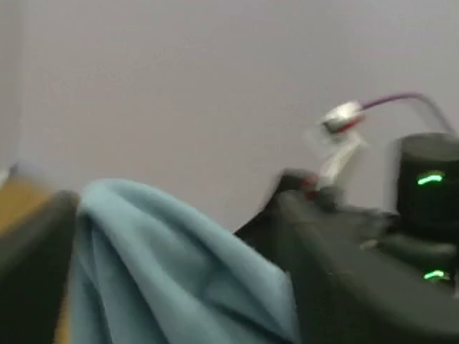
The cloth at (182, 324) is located 3.4 centimeters from the end effector's fingertips.
